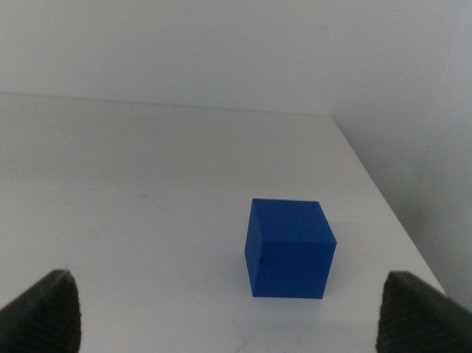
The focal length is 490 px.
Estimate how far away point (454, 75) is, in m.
0.604
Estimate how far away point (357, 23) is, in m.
0.596
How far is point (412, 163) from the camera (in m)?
0.691
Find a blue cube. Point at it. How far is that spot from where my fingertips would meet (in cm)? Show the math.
Where the fingertips would meet: at (229, 307), depth ≈ 11.9 cm
Blue cube: at (291, 249), depth ≈ 32.3 cm
Forward = object depth - fingertip depth = 32.3 - 11.9 = 20.4 cm
Right of the fingertips ≈ 5.3 cm
Down from the fingertips ≈ 1.7 cm
Straight-line distance = sqrt(forward^2 + right^2 + down^2) = sqrt(20.4^2 + 5.3^2 + 1.7^2) = 21.1 cm
